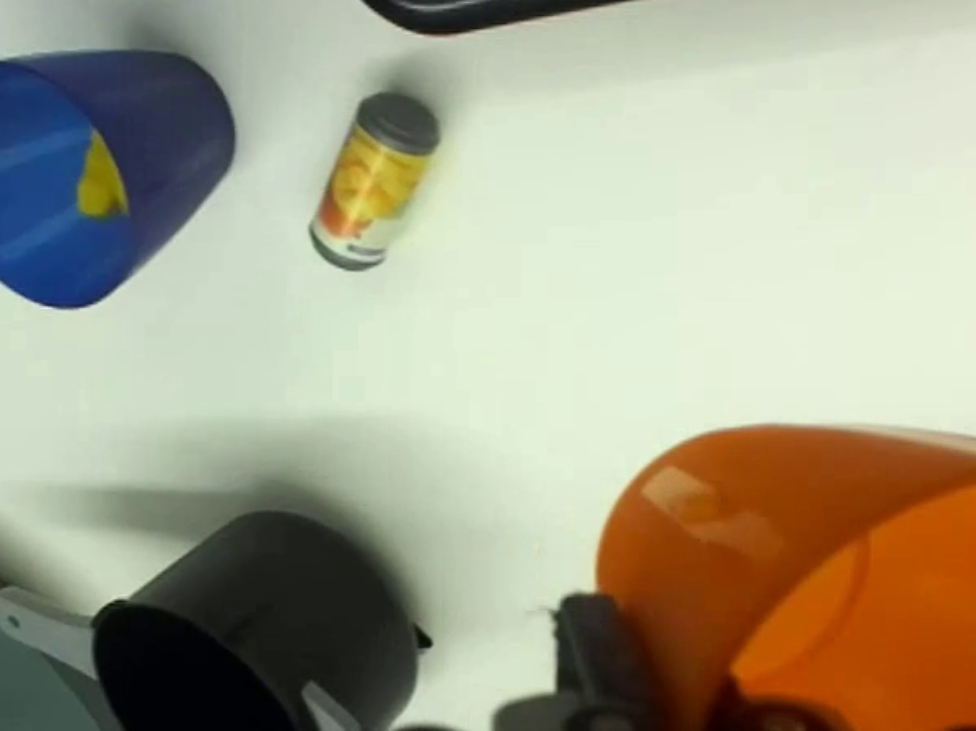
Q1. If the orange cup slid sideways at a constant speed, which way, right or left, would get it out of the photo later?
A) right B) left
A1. B

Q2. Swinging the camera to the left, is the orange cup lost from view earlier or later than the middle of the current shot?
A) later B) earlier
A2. B

